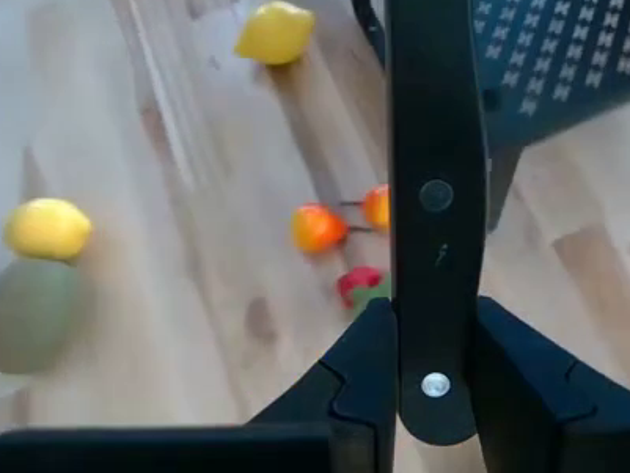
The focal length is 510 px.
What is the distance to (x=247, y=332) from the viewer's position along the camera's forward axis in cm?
34.5

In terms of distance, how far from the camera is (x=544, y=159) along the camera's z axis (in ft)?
1.114

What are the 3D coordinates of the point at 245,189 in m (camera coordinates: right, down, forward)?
(-0.048, -0.034, 0.379)

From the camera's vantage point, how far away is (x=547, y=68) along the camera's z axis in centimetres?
21.1

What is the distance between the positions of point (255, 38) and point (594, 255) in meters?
0.283

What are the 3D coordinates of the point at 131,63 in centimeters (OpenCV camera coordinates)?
(-14.7, -14.0, 43.6)

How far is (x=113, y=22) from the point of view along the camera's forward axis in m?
0.455

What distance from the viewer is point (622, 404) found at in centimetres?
5.7

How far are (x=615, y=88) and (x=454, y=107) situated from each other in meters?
0.163

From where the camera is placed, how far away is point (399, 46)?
0.271 feet

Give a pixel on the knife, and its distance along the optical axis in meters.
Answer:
[429, 195], 0.087 meters

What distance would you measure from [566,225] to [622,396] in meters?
0.295

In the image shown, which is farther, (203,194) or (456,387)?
(203,194)

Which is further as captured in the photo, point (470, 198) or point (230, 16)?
point (230, 16)

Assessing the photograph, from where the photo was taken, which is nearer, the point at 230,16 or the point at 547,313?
the point at 547,313

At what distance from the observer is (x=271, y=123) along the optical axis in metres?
0.393

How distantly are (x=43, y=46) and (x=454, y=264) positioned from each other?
0.476 m

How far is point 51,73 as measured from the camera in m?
0.449
